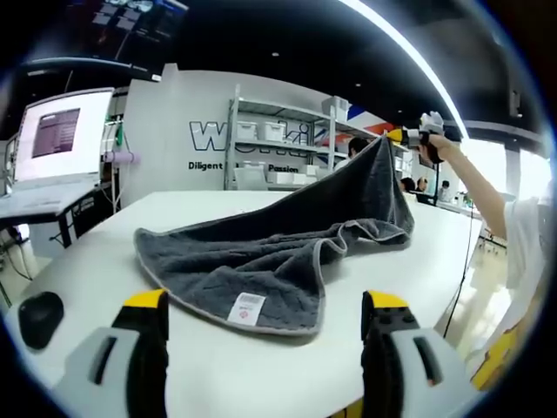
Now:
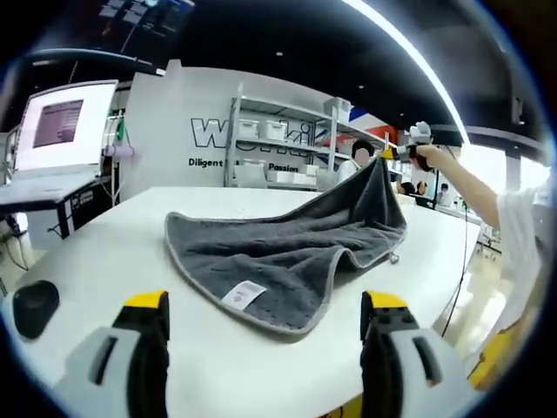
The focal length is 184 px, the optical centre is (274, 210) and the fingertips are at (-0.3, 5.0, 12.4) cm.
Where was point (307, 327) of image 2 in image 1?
[318, 325]
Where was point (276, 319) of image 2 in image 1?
[289, 324]
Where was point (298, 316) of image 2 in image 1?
[306, 316]
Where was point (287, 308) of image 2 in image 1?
[293, 311]
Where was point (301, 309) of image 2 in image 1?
[305, 309]
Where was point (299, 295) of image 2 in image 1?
[297, 296]
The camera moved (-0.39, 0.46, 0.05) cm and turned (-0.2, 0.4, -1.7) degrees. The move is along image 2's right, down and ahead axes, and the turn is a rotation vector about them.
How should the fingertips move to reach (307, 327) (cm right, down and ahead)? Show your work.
Match in image 1: (318, 325)
Lens distortion: too large to triangulate
Depth ≈ 16.4 cm
Right of the camera ≈ 3.5 cm
Down from the camera ≈ 12.4 cm
From the fingertips = (right, down, depth) - fingertips = (3.5, 12.4, 16.4) - (-0.3, 5.0, 12.4) = (3.8, 7.4, 4.0) cm
Would the fingertips close on that exact spot? no
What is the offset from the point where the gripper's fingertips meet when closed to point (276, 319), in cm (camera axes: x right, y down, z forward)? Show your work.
Match in image 1: (289, 324)
Lens distortion: too large to triangulate
Depth ≈ 17.4 cm
Right of the camera ≈ 0.2 cm
Down from the camera ≈ 11.7 cm
From the fingertips = (right, down, depth) - fingertips = (0.2, 11.7, 17.4) - (-0.3, 5.0, 12.4) = (0.5, 6.7, 5.0) cm
Would the fingertips close on that exact spot? no
